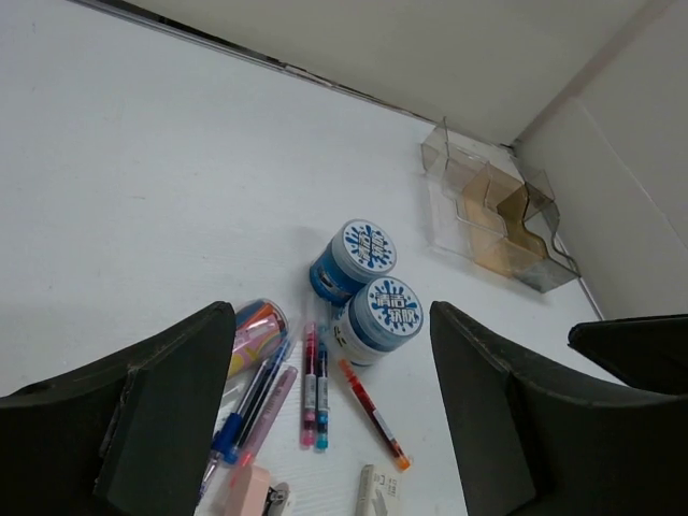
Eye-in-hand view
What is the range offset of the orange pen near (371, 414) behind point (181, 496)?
27.6 cm
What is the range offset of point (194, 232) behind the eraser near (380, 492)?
6.2 cm
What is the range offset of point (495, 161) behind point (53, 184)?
48.0 cm
